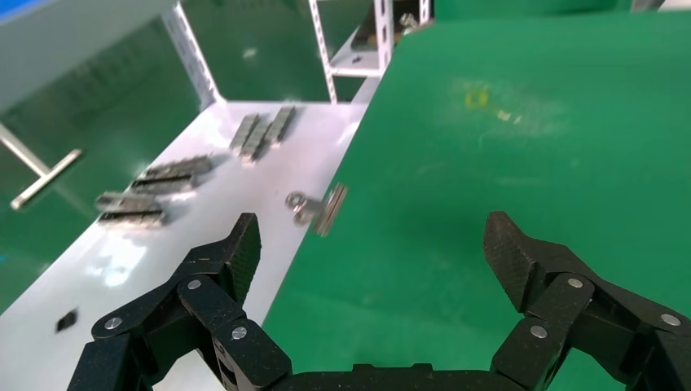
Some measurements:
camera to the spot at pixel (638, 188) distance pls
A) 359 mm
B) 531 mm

A) 359 mm

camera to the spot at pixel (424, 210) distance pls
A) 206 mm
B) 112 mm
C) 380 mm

C) 380 mm

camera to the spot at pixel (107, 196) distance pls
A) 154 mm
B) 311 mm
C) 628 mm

C) 628 mm

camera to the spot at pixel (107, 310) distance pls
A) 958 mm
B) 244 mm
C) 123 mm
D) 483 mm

D) 483 mm

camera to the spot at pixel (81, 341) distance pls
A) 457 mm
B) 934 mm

A) 457 mm

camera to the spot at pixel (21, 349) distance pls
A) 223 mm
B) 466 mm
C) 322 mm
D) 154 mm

B) 466 mm

